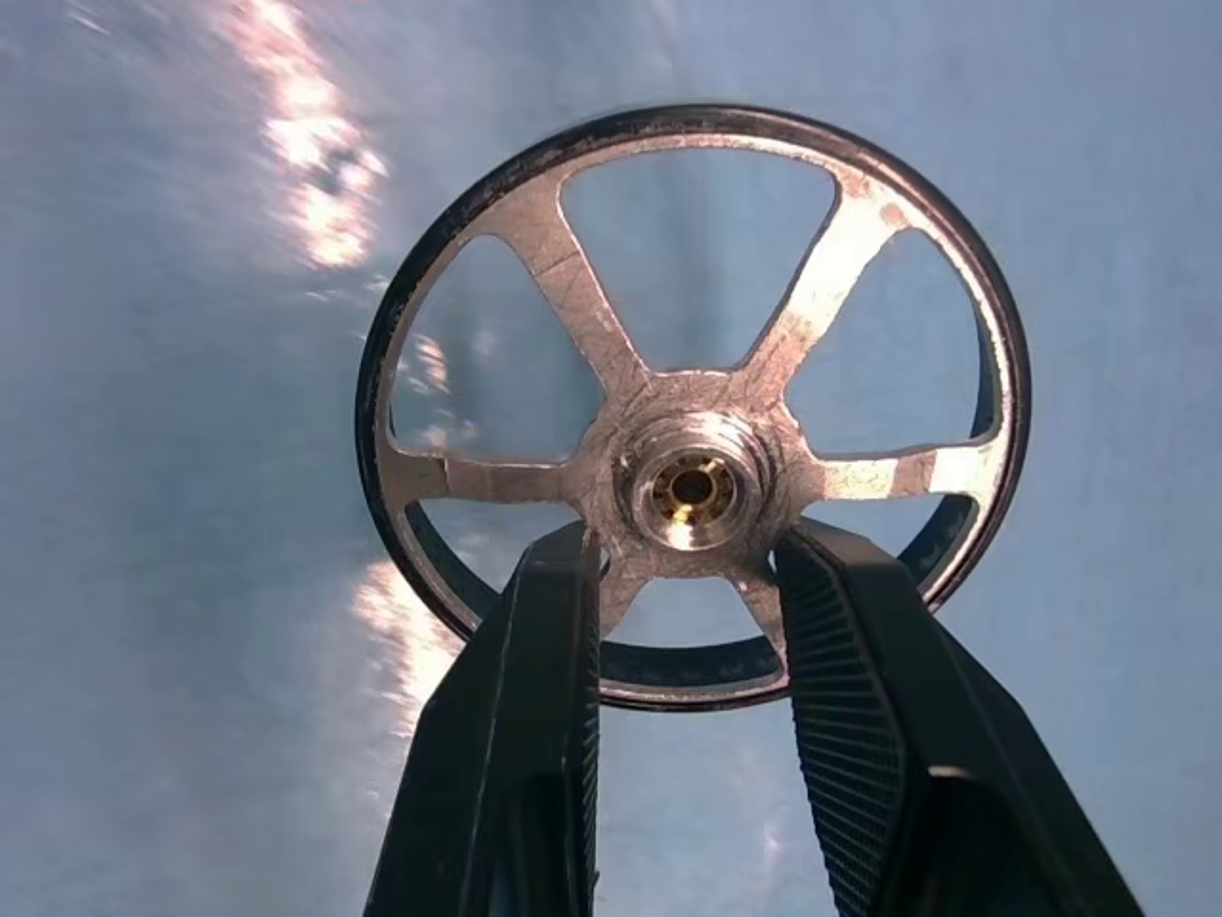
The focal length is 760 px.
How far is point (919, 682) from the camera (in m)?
0.065
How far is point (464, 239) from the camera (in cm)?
8.7
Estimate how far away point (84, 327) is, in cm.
13.8
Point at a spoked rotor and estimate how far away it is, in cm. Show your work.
Pixel: (694, 467)
Edge pixels: (398, 562), (980, 242)
Apparent size = sqrt((980 - 398)^2 + (562 - 242)^2) = 664 px
True size: about 8.2 cm
Depth = focal length * true size / apparent size = 760 * 8.2 / 664 = 9.4 cm
